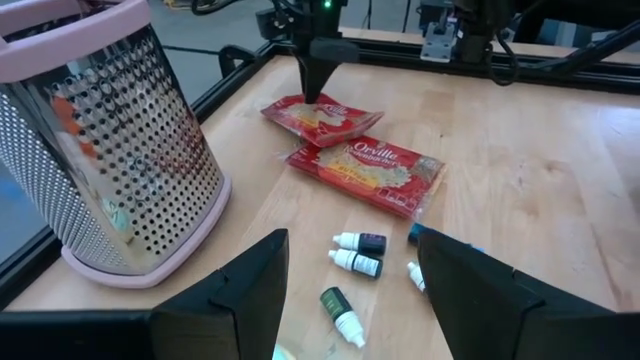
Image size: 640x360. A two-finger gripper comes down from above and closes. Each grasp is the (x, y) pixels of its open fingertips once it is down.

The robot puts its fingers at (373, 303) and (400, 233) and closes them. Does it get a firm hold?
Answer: No

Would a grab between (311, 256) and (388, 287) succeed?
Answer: No

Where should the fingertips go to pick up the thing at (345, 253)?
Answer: [[318, 253], [397, 261]]

